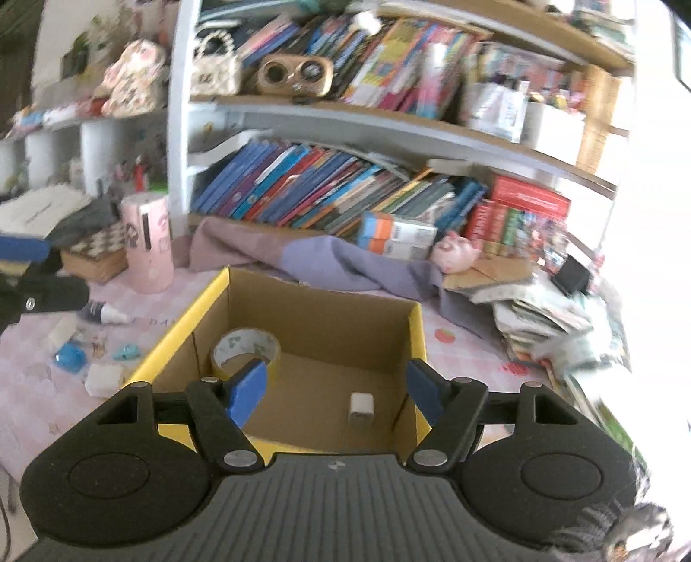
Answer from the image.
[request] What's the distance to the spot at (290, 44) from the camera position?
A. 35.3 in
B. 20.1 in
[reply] B
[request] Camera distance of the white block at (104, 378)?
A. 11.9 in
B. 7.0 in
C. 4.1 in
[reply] A
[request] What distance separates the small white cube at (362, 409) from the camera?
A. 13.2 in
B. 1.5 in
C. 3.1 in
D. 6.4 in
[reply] A
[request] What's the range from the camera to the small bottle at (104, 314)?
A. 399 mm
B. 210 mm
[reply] A
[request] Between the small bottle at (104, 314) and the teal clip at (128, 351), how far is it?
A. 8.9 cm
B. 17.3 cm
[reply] A
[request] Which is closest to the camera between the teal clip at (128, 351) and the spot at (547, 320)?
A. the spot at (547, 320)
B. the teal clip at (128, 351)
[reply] B
